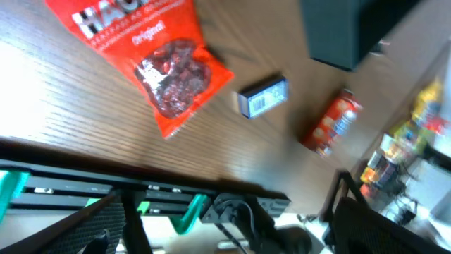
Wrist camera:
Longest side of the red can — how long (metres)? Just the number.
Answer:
0.134
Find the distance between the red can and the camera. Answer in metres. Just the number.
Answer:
0.473
